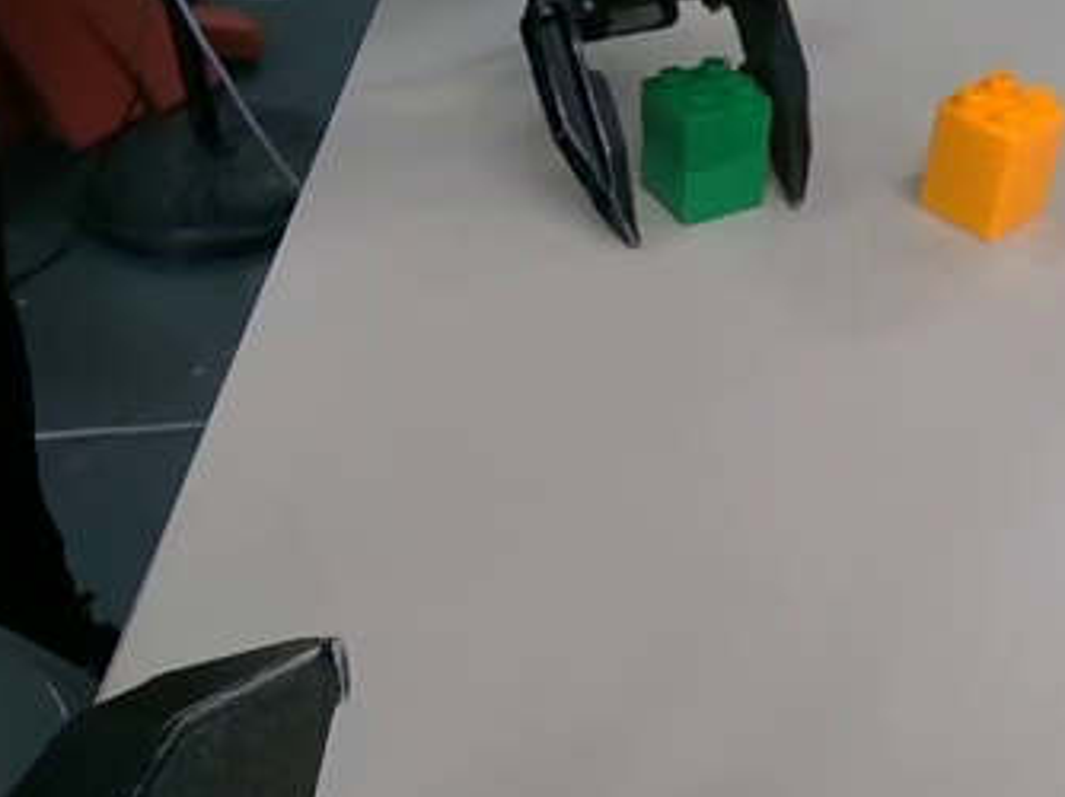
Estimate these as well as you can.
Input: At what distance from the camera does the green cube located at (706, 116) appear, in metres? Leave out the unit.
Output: 0.384
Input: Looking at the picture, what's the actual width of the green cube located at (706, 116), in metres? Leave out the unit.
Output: 0.040
